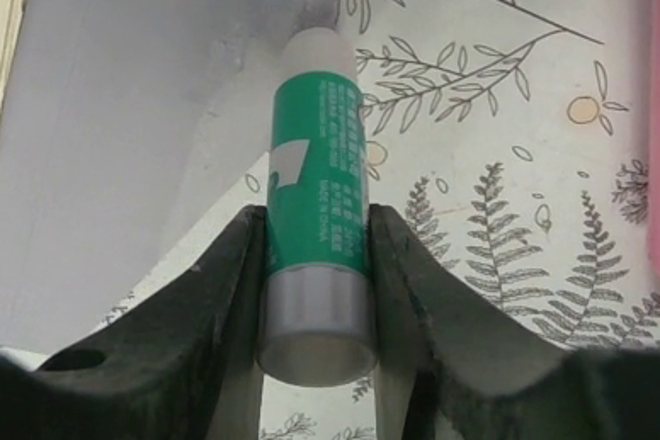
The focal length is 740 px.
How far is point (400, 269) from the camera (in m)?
0.104
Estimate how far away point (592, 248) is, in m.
0.213
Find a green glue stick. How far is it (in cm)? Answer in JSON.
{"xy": [317, 323], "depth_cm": 11.1}
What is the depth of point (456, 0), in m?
0.174
